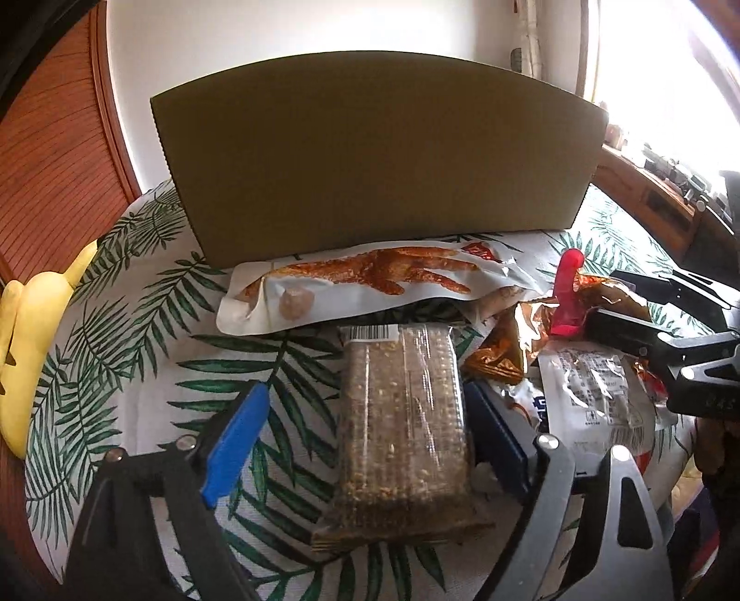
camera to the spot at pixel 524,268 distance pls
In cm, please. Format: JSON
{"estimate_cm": 17}
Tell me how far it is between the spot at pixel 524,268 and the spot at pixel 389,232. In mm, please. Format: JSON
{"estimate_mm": 97}
